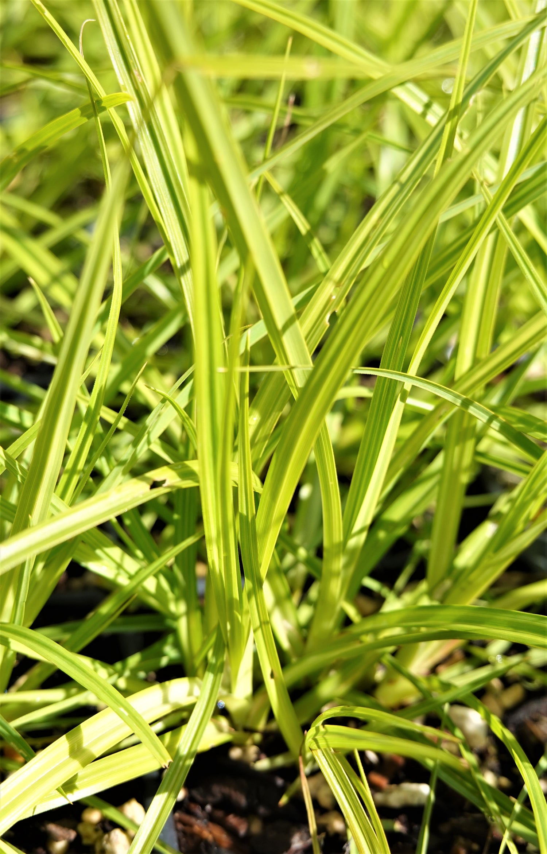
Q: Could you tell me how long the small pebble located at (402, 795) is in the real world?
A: 1.2 centimeters
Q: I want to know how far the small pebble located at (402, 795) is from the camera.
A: 17.4 centimeters
